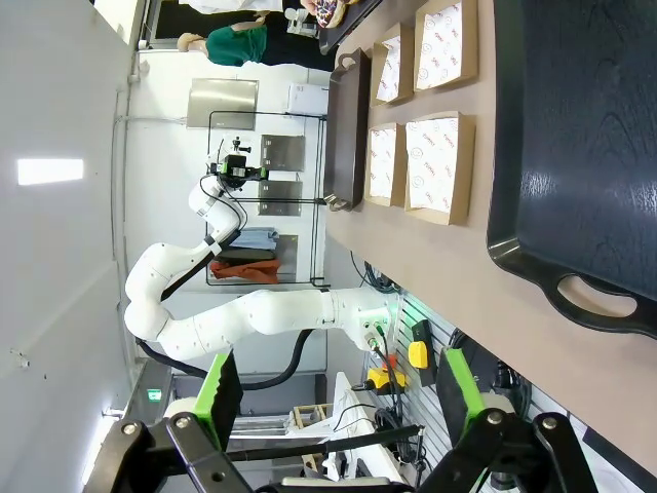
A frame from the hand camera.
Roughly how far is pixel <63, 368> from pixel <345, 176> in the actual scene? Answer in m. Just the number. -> 2.91
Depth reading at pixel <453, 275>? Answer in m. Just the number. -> 0.48
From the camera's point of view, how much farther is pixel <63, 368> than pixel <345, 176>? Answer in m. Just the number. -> 1.45
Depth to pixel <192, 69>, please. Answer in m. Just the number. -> 3.74
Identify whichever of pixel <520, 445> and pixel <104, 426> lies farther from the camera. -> pixel <104, 426>
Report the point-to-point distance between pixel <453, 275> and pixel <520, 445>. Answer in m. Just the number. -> 0.41
